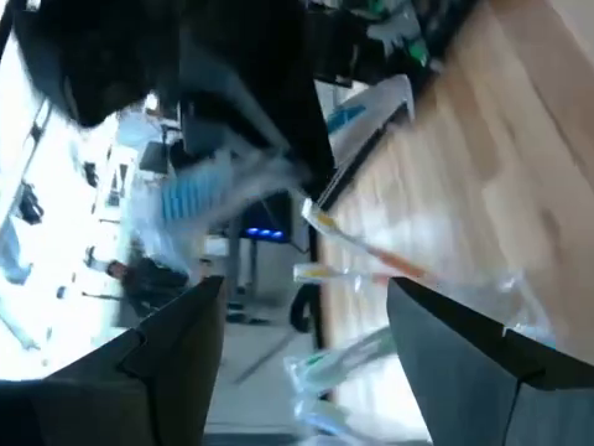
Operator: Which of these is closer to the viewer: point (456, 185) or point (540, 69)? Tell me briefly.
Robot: Should be point (540, 69).
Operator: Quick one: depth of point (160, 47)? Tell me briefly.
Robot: Maybe 18.1 cm.
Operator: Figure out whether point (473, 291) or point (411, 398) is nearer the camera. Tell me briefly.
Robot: Should be point (473, 291).
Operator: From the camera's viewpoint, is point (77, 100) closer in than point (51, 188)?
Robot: Yes.
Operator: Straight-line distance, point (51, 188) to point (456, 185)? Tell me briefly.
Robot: 385.1 cm or so.
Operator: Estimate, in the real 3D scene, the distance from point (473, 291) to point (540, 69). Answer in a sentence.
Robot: That's roughly 21.6 cm.
